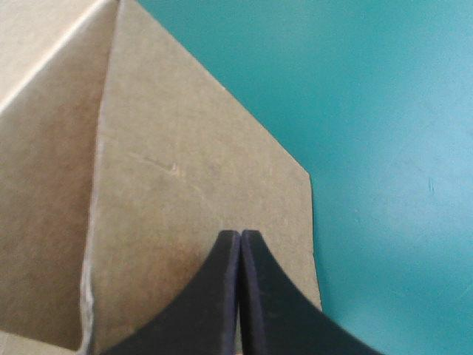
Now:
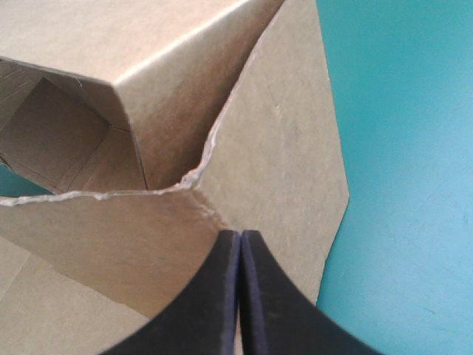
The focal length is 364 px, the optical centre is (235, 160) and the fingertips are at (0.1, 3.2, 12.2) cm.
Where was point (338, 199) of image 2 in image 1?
[299, 188]
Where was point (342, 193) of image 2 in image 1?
[301, 179]
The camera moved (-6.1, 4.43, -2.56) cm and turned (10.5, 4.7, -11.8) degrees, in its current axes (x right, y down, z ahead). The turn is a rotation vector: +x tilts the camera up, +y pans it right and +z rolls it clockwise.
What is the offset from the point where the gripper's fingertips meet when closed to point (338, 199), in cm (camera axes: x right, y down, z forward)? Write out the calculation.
Match in image 1: (299, 188)
Lens distortion: small
Corrected for the turn = (299, 188) rotated by (-10.5, -4.7, 11.8) degrees = (256, 266)
Parallax in x = 256 - 338 = -82 px
Pixels from centre = 256 - 235 = 21 px
Depth = (focal length * move right - pixels from centre * move ahead) / parallax = (364 * (-6.1) - 21 * (-2.56)) / (-82) = (-2220.4 - (-53.76)) / (-82) = -2166.64 / (-82) = 26.4 cm
Right of the camera = (x - centre x) * depth / focal length = (338 - 235) * 26.4 / 364 = 7.5 cm
Down from the camera = (y - centre y) * depth / focal length = (199 - 160) * 26.4 / 364 = 2.8 cm
Offset = (right, down, depth) - fingertips = (7.5, 2.8, 26.4) - (0.1, 3.2, 12.2) = (7.4, -0.4, 14.2) cm
Between the fingers? no
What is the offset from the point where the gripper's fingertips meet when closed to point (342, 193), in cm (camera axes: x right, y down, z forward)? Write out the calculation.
Match in image 1: (301, 179)
Lens distortion: small
Corrected for the turn = (301, 179) rotated by (-10.5, -4.7, 11.8) degrees = (260, 257)
Parallax in x = 260 - 342 = -82 px
Pixels from centre = 260 - 235 = 25 px
Depth = (focal length * move right - pixels from centre * move ahead) / parallax = (364 * (-6.1) - 25 * (-2.56)) / (-82) = (-2220.4 - (-64)) / (-82) = -2156.4 / (-82) = 26.3 cm
Right of the camera = (x - centre x) * depth / focal length = (342 - 235) * 26.3 / 364 = 7.7 cm
Down from the camera = (y - centre y) * depth / focal length = (193 - 160) * 26.3 / 364 = 2.4 cm
Offset = (right, down, depth) - fingertips = (7.7, 2.4, 26.3) - (0.1, 3.2, 12.2) = (7.6, -0.8, 14.1) cm
Between the fingers? no
